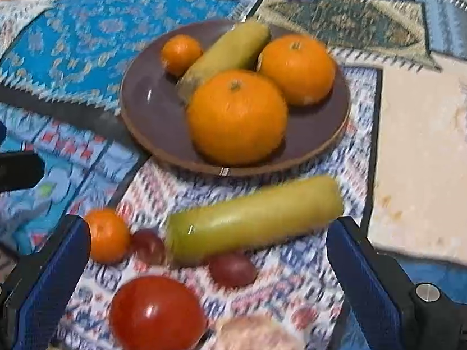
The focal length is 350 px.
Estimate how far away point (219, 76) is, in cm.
23.5
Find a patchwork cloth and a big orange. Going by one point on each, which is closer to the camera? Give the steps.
Patchwork cloth: pixel (449, 165), depth ≈ 24.0 cm
Big orange: pixel (237, 114), depth ≈ 21.5 cm
Depths: 21.5 < 24.0
Closer to the camera: big orange
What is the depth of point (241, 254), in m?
0.195
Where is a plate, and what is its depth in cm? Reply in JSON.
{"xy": [153, 114], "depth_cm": 28.1}
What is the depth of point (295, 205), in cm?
19.9
